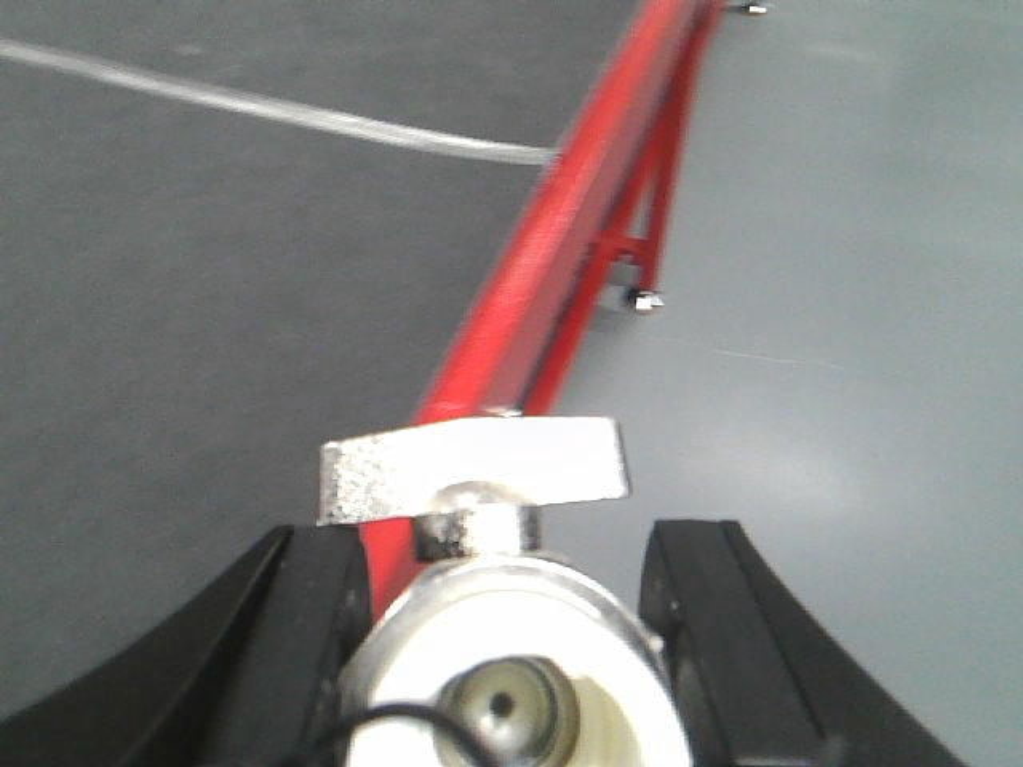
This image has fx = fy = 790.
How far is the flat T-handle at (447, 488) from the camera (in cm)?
13.1
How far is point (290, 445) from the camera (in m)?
0.487
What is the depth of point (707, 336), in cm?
178.5
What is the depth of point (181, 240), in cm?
62.6
